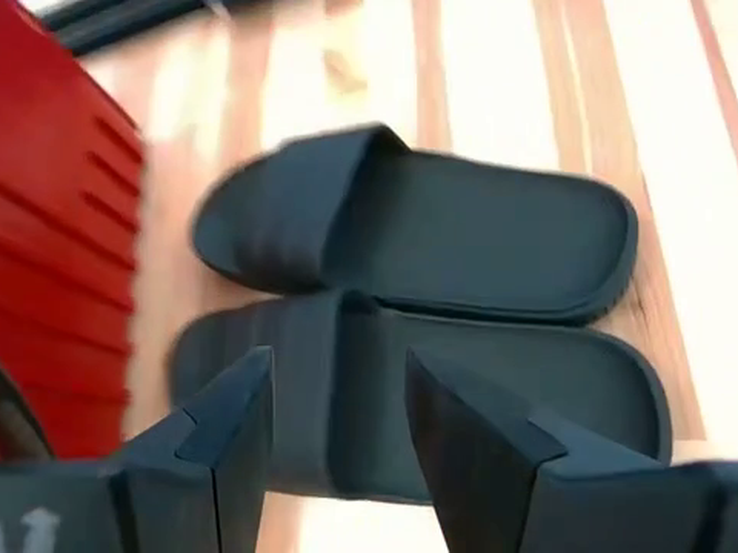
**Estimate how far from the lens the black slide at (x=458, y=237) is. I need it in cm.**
24.5 cm

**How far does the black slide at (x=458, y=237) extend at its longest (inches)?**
9.2 in

